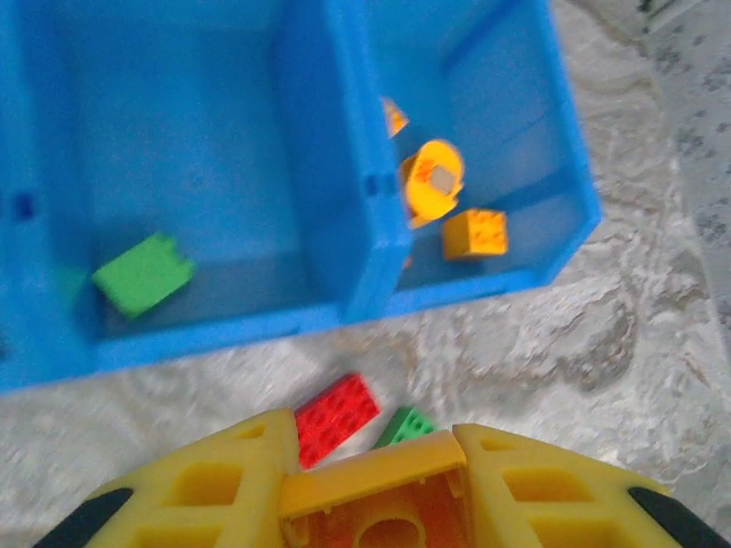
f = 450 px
1. What's the depth to the loose red brick at [337, 417]? Round it.
0.29 m
2. Please report the distance between the lens and the held orange-yellow brick at [377, 502]. Round it.
0.07 m
3. camera to the small green brick at [402, 426] distance pls
Round it.
0.31 m
4. Relative to the camera, is the point at [531, 467] nearer than the point at [671, 338]? Answer yes or no.
yes
5. Taking 0.7 m as the threshold, is the point at [583, 345] beyond it from the camera? Answer yes or no.
no
